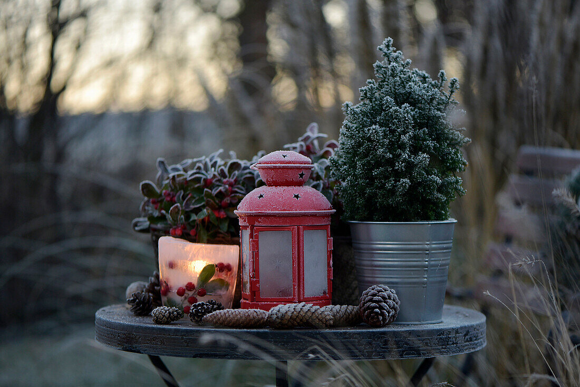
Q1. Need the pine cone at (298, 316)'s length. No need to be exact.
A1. 9 centimetres, roughly.

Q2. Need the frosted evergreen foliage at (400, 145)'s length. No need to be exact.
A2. 26 centimetres, roughly.

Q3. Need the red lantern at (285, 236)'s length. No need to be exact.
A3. 22 centimetres, roughly.

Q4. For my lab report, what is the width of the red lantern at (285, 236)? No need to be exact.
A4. 13 centimetres, roughly.

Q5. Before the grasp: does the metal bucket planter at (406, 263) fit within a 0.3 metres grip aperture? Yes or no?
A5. Yes

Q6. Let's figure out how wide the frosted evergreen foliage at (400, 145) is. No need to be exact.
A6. That'd be about 18 centimetres.

